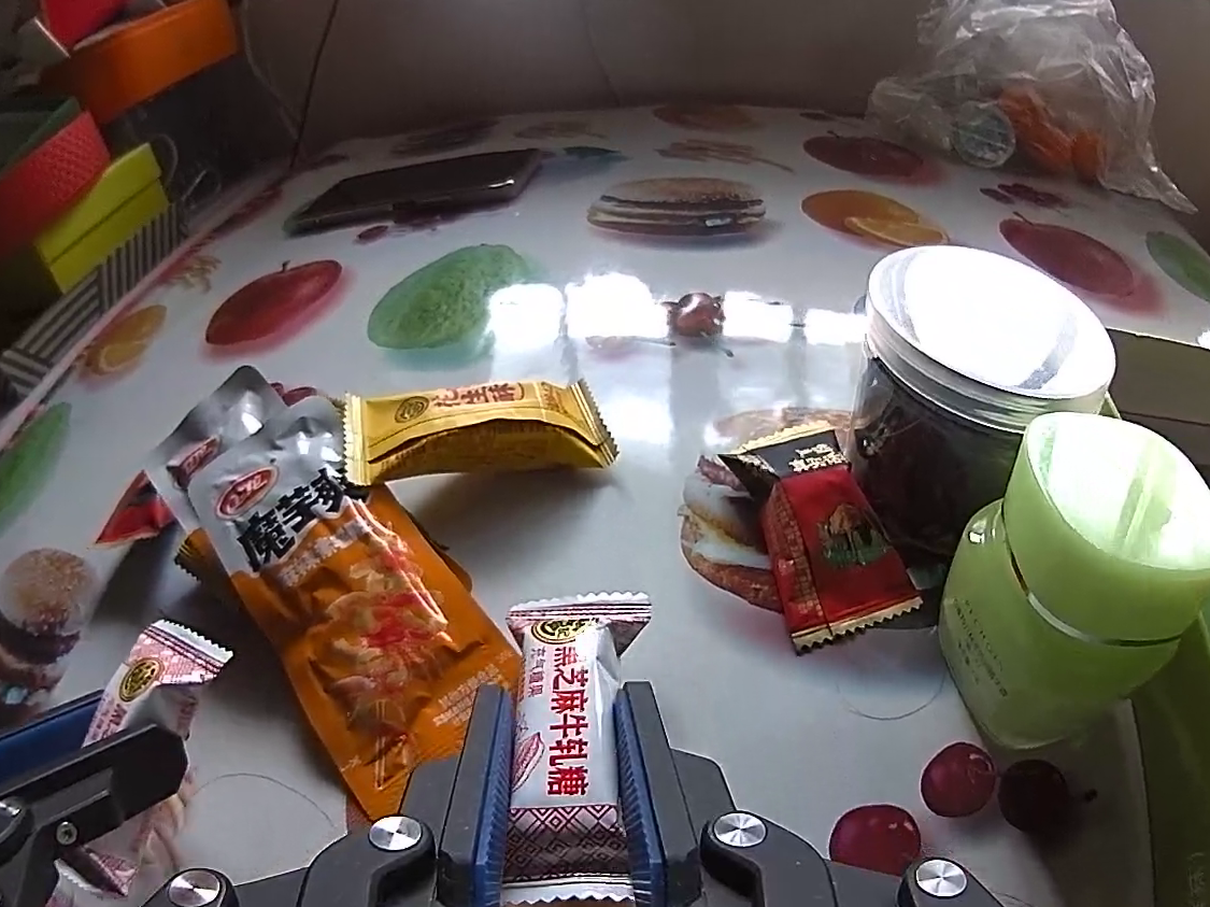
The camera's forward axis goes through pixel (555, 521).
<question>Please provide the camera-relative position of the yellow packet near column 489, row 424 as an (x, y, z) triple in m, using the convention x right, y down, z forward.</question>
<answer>(-0.019, -0.031, 0.189)</answer>
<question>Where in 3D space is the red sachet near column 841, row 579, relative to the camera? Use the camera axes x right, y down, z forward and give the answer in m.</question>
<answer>(0.072, 0.012, 0.156)</answer>
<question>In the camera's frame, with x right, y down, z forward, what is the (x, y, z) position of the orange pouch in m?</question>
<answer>(-0.042, 0.029, 0.161)</answer>
